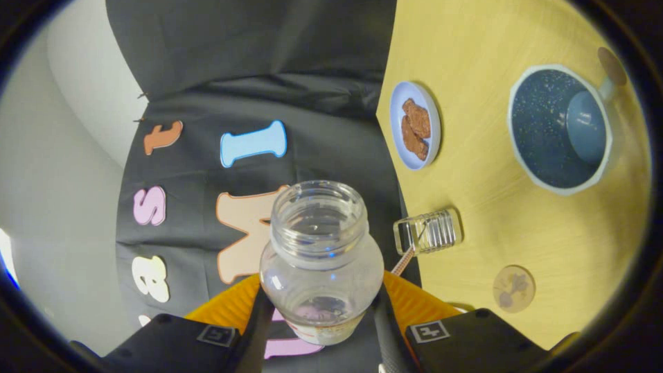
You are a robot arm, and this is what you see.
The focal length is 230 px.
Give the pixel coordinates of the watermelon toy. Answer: I don't see any watermelon toy in this image.
Which is farther out, the small pale blue plate or the spot at <266, 299>? Tell me briefly. Answer: The small pale blue plate sits farther back.
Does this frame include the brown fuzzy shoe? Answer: Nope
Tell me how far into the scene the spot at <443, 240> sits, measured from the camera. Tell me briefly. Answer: Looks like 325 millimetres.
